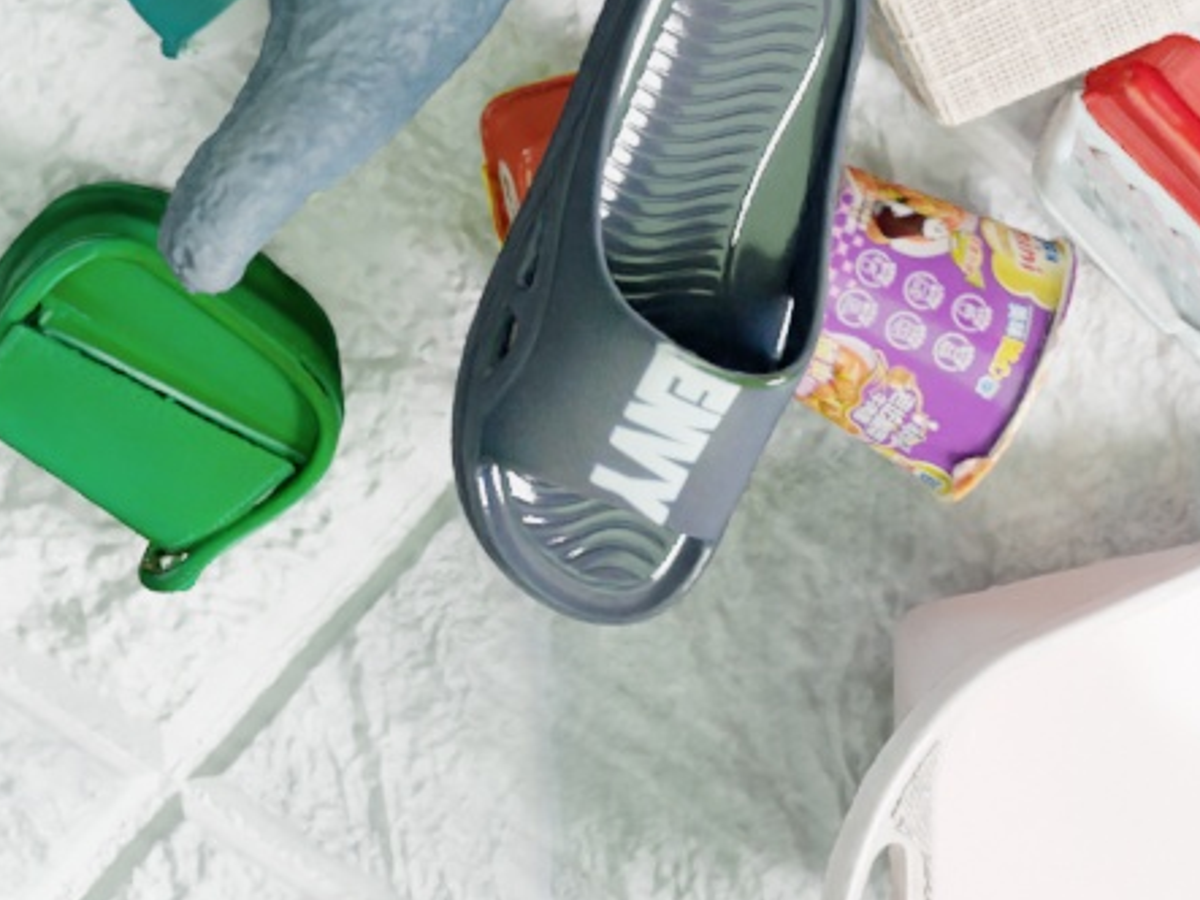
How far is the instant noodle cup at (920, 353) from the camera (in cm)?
93.7
